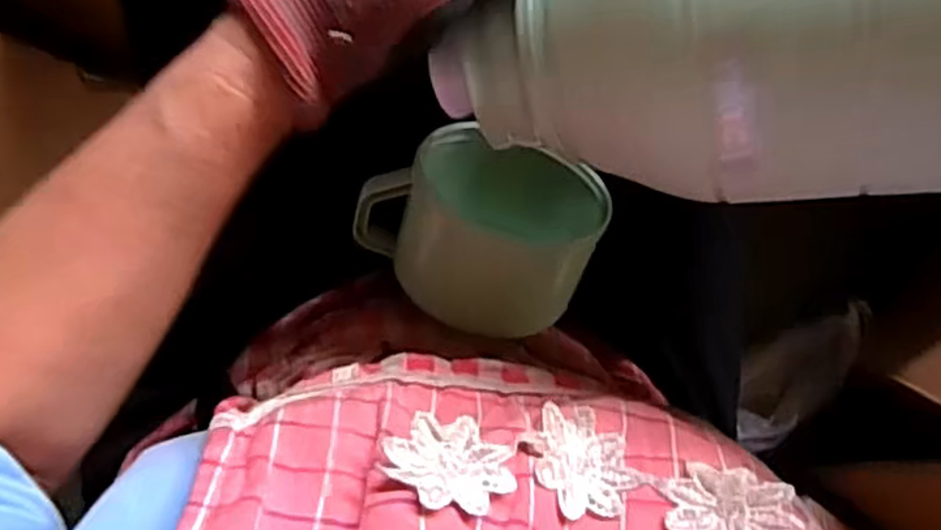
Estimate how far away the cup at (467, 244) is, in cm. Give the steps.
Edges: (362, 186), (583, 273)
Real span ~ 11.4 cm
Apparent span = sqrt((583 - 362)**2 + (273 - 186)**2) = 238 px
Focal length ~ 850 px
Depth = focal length * real span / apparent span = 850 * 11.4 / 238 = 40.7 cm
